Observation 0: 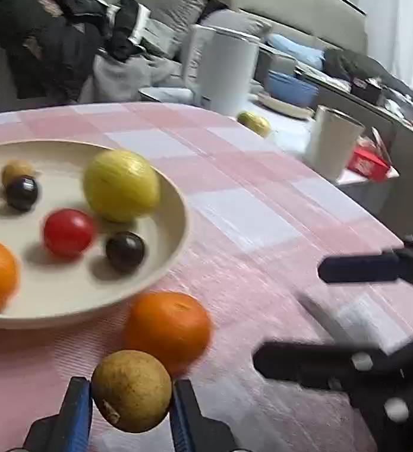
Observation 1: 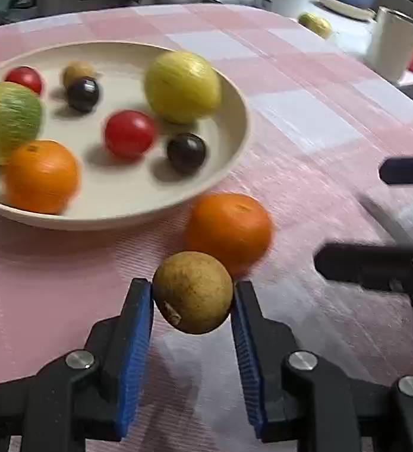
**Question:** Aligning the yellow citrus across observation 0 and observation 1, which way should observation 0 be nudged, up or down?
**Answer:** Up

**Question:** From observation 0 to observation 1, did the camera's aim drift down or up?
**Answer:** Down

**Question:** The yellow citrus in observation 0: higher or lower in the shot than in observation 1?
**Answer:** Lower

